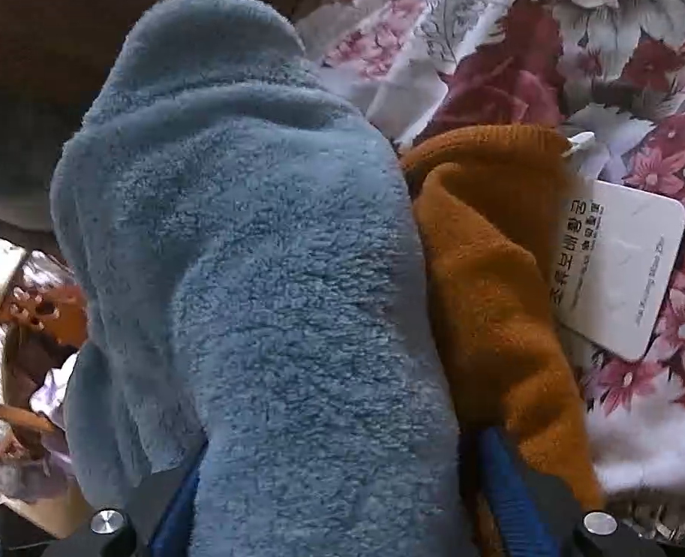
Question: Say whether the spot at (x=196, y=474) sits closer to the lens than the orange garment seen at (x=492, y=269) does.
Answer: Yes.

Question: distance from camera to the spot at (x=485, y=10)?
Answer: It's 17.2 cm away.

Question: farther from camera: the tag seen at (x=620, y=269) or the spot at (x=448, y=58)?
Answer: The spot at (x=448, y=58) is further away.

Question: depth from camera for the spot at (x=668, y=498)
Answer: The camera is 8.8 cm from the spot at (x=668, y=498).

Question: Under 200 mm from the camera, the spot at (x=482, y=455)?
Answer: Yes.

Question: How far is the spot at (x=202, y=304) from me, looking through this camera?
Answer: Somewhere near 10.8 cm.

